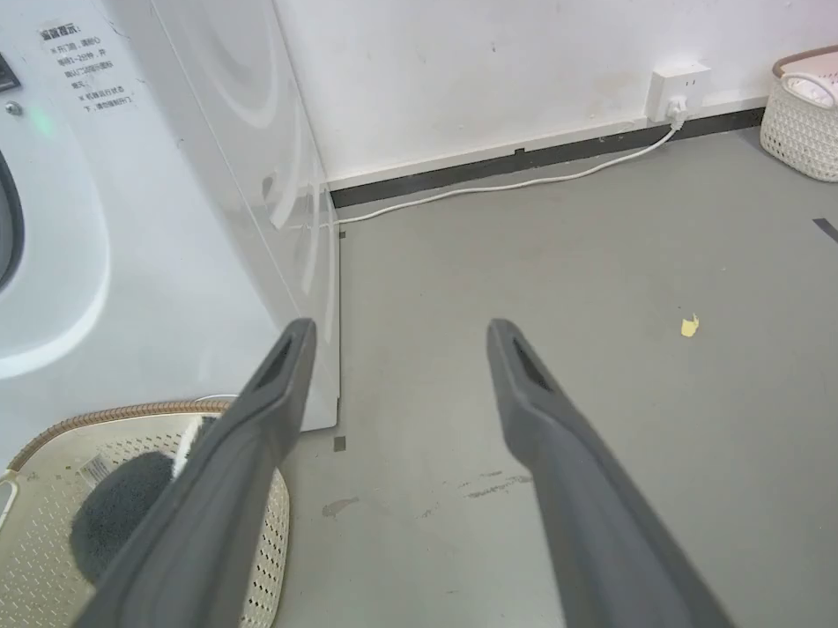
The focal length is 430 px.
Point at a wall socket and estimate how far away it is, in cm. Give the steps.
Position in the image: (676, 80)
Edge pixels: (648, 97), (708, 86)
Apparent size = √((708 − 648)² + (97 − 86)²) = 61 px
Actual size ≈ 10.6 cm
Depth = focal length × actual size / apparent size = 430 × 10.6 / 61 = 74.7 cm
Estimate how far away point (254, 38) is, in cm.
49.8
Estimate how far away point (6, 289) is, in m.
0.374
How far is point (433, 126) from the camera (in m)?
0.813
